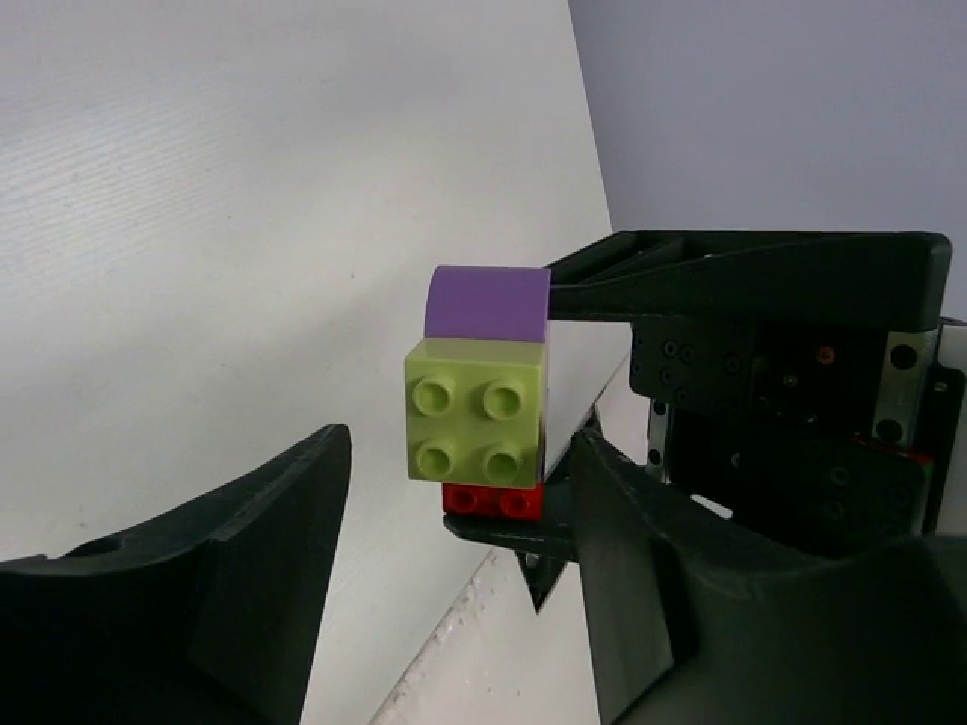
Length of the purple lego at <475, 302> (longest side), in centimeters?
3.0 cm
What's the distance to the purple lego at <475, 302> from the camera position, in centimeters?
15.1 cm
